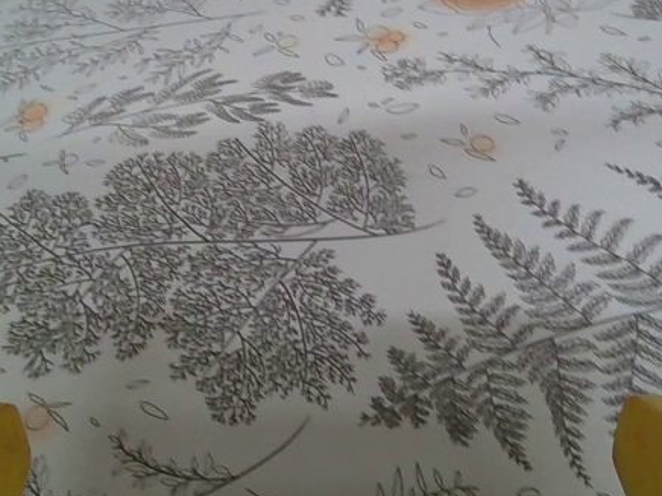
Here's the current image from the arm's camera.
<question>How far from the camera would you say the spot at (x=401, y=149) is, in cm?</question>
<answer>I'd estimate 20.1cm.</answer>
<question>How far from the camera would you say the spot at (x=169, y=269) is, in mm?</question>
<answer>Looks like 184mm.</answer>
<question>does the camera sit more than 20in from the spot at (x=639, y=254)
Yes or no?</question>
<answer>No</answer>
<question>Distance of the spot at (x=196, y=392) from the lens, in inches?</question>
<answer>6.3in.</answer>
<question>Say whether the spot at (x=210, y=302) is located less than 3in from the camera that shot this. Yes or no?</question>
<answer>No</answer>
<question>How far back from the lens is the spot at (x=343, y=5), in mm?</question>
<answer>Somewhere near 250mm.</answer>
